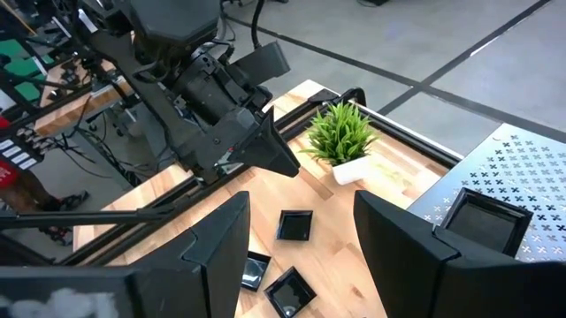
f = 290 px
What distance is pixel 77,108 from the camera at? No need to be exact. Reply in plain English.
The depth is 1.33 m.
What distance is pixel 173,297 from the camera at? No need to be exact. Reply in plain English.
The depth is 0.04 m.
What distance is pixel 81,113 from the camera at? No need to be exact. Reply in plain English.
The depth is 1.34 m.
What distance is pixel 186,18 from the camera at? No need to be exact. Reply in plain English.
The depth is 0.21 m.
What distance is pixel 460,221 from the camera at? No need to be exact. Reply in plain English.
The depth is 0.30 m.
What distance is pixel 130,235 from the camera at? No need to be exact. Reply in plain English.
The depth is 0.63 m.
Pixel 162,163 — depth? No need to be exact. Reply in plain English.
Roughly 1.99 m.
